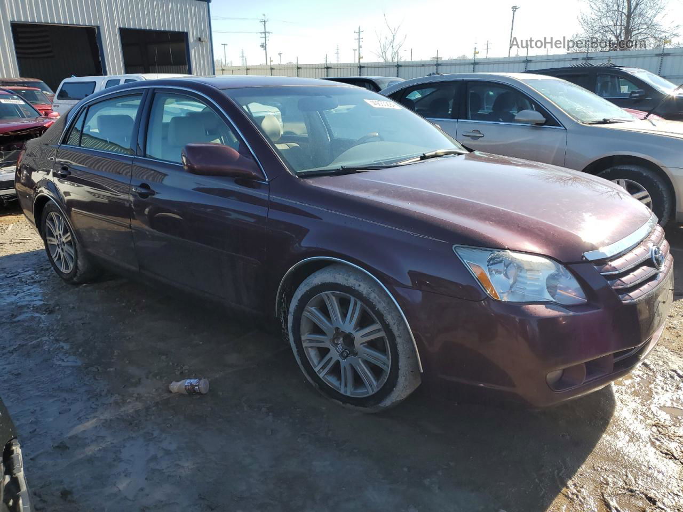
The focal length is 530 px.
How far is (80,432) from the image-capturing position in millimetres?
2617

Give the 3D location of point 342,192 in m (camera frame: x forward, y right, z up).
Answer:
(2.64, 0.00, 0.32)

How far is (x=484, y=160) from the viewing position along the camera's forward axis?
3.47 meters

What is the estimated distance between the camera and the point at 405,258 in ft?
7.60

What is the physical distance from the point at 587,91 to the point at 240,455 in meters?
5.93

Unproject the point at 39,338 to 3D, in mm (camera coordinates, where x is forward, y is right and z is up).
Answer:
(3619, -2045, -562)

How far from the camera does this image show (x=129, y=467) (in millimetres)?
2373

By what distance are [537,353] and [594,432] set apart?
79 cm

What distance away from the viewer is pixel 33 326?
381 cm

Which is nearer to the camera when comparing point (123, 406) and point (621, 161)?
point (123, 406)

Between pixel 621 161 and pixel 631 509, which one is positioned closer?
pixel 631 509

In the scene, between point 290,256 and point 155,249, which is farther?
point 155,249

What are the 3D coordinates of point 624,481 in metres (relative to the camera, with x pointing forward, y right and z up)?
(2.26, 1.20, -0.96)

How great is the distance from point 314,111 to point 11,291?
308cm

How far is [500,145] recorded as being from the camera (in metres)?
5.93

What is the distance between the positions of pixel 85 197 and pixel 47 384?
1.46 m

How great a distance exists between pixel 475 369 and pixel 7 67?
831 inches

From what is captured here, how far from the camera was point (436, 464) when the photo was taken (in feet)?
7.78

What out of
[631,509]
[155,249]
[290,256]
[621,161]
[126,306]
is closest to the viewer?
[631,509]

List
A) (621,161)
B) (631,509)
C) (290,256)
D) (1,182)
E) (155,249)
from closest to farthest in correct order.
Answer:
(631,509) < (290,256) < (155,249) < (621,161) < (1,182)

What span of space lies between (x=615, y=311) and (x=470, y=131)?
4.24 m

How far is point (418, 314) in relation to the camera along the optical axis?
2.30m

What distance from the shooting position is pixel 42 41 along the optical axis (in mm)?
30656
